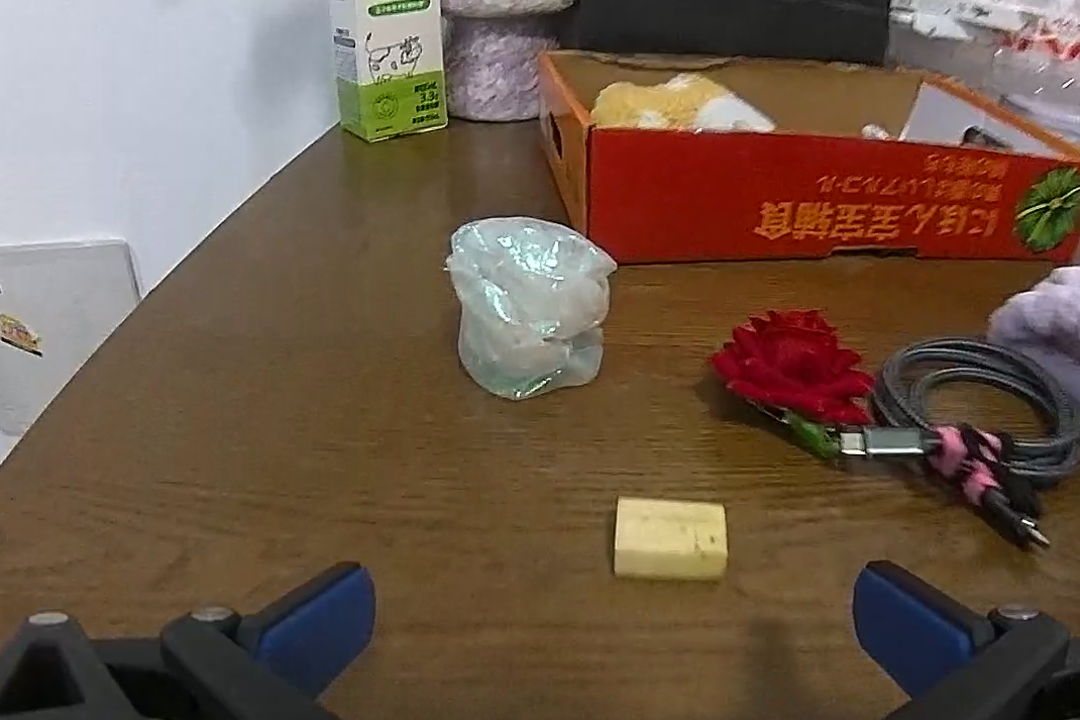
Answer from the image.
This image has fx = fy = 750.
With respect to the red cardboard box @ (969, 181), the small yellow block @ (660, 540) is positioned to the left in the frame.
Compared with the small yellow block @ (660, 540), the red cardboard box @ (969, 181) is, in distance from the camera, farther.
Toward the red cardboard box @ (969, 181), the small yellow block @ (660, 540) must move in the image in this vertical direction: up.
